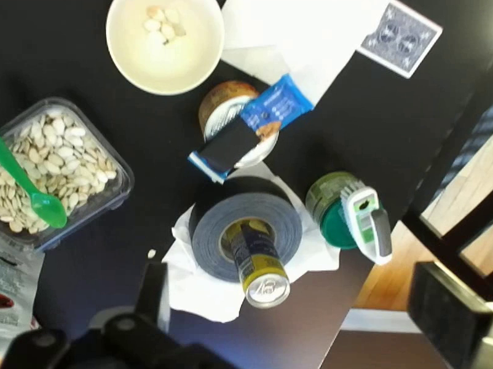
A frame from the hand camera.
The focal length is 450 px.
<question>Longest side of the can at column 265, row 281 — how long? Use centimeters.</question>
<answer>12.1 cm, roughly.</answer>
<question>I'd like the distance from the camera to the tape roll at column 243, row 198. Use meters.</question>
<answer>Maybe 0.571 m.</answer>
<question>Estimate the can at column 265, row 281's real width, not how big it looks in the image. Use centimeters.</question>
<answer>Roughly 5.4 cm.</answer>
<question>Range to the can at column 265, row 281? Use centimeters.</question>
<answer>The can at column 265, row 281 sits about 53.0 cm away.</answer>
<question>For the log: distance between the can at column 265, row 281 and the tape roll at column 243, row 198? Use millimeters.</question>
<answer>~111 mm</answer>
